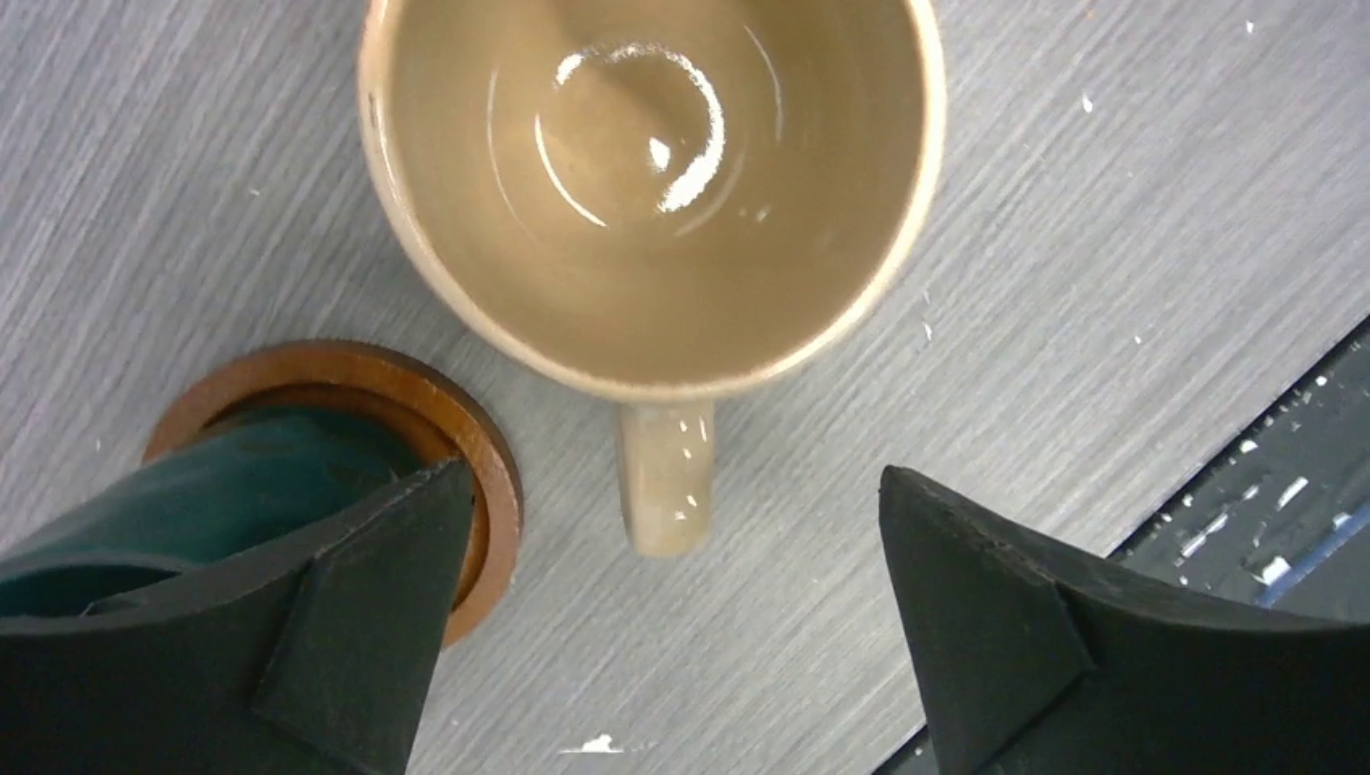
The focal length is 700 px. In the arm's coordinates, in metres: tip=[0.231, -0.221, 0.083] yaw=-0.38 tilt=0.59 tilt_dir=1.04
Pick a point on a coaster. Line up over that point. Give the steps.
Coaster: at (354, 378)
Spot straight below the gripper: (673, 475)
Error right in the picture ≈ -0.086 m
Error up in the picture ≈ 0.008 m
Picture right, in the arm's axes = (cos(yaw), sin(yaw)) = (cos(-0.38), sin(-0.38)) = (0.929, -0.371)
Picture up, in the arm's axes = (-sin(yaw), cos(yaw)) = (0.371, 0.929)
Move = error right × picture right + error up × picture up = -0.086 × (0.929, -0.371) + 0.008 × (0.371, 0.929) = (-0.077, 0.039) m
Target = tip + move = (0.231, -0.221) + (-0.077, 0.039) = (0.154, -0.182) m
Distance to move = √((-0.077)² + 0.039²) = 0.086 m
Lined up before the move (within 0.02 m)? 0.086 ≥ 0.02, so no
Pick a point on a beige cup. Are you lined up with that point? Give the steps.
Beige cup: at (653, 162)
Spot straight below the gripper: (673, 475)
Error right in the picture ≈ 0.000 m
Error up in the picture ≈ 0.066 m
Picture right, in the arm's axes = (cos(yaw), sin(yaw)) = (cos(-0.38), sin(-0.38)) = (0.929, -0.371)
Picture up, in the arm's axes = (-sin(yaw), cos(yaw)) = (0.371, 0.929)
Move = error right × picture right + error up × picture up = 0.000 × (0.929, -0.371) + 0.066 × (0.371, 0.929) = (0.024, 0.061) m
Target = tip + move = (0.231, -0.221) + (0.024, 0.061) = (0.255, -0.160) m
Distance to move = √(0.024² + 0.061²) = 0.066 m
Lined up (within 0.02 m)? 0.066 ≥ 0.02, so no
